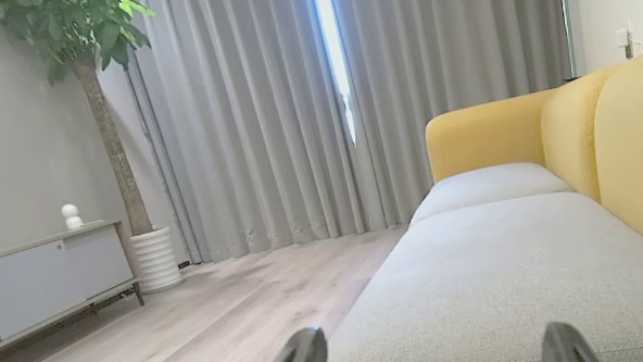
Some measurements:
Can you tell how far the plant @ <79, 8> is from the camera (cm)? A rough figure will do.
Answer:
328
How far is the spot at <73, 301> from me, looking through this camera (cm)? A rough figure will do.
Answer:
270
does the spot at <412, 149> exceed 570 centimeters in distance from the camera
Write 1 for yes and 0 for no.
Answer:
0
